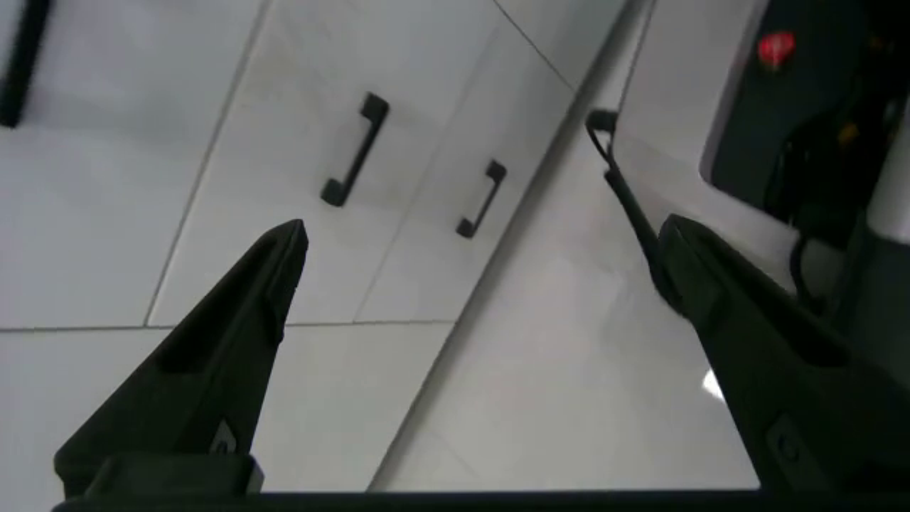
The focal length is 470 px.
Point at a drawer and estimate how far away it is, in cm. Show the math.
Pixel: (516, 104)
Endpoints: (410, 319), (538, 57)
Size in pixels = √((538 - 410)² + (319 - 57)²) = 292 px
Actual size ≈ 33.2 cm
Distance = focal length × actual size / size in pixels = 470 × 33.2 / 292 = 53.4 cm
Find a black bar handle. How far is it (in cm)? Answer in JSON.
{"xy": [374, 111], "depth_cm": 38.7}
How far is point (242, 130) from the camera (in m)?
0.333
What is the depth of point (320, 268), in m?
0.440
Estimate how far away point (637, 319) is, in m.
0.647
